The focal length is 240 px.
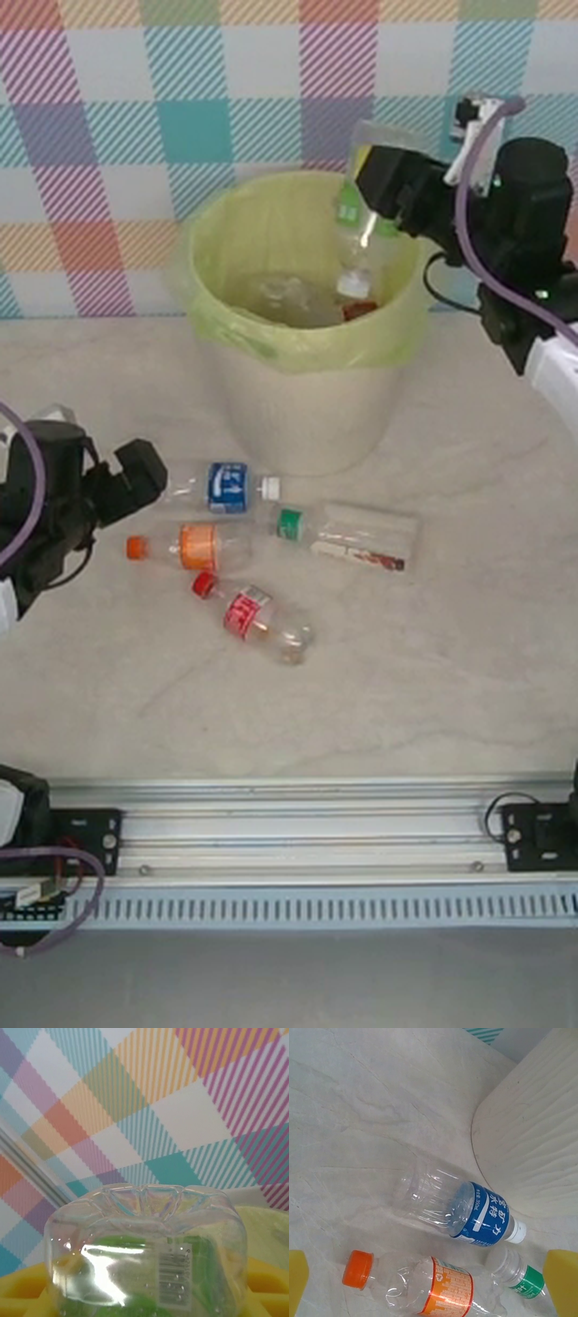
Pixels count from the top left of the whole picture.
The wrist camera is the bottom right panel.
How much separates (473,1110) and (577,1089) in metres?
0.18

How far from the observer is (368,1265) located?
20.0cm

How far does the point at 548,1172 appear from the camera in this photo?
0.25 m

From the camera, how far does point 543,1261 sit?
347 millimetres

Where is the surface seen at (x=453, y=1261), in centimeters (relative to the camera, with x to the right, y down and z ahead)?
(2.3, 10.6, 28.1)

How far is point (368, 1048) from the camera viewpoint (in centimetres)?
31.9

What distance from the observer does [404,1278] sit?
20.2 centimetres

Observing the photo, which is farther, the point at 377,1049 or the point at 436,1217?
the point at 377,1049

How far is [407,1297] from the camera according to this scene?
0.20 metres

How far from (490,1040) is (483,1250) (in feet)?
1.26

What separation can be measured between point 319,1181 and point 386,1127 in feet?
0.35

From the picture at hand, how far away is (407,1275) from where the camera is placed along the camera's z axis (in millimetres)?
204

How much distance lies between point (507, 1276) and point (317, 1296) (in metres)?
0.20

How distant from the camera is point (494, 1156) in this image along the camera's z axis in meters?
0.31

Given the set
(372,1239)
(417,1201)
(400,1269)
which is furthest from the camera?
(417,1201)

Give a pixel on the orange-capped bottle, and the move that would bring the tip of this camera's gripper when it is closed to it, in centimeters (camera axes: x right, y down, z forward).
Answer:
[421,1287], offset (-0.7, 6.3, 10.7)

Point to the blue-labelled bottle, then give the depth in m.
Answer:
[466, 1211], 0.244 m

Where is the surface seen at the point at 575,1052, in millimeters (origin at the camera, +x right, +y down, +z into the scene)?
(121, -103, 206)

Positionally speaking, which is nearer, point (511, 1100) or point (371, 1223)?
point (371, 1223)
